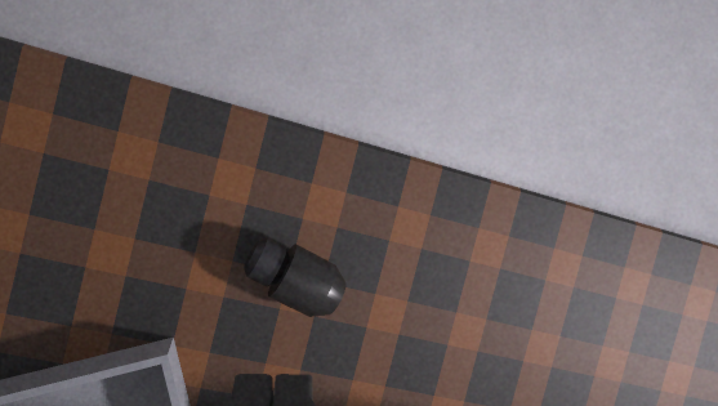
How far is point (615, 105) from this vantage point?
997mm

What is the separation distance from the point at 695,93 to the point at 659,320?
0.944 m

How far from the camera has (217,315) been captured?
0.699ft

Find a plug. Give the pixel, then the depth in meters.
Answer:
(297, 277), 0.197 meters

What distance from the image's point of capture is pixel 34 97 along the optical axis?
19.4cm

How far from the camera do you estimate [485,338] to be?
0.244m

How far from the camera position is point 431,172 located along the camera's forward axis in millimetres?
235

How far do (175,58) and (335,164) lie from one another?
66.9 cm

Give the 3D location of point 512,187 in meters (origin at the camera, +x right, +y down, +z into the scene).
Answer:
(0.069, -0.007, 0.247)

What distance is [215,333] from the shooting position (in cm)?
21.3

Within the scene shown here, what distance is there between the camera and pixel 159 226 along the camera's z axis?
0.206 m

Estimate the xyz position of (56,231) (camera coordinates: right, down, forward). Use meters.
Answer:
(-0.118, 0.011, 0.197)

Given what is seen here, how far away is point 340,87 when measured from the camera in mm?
867
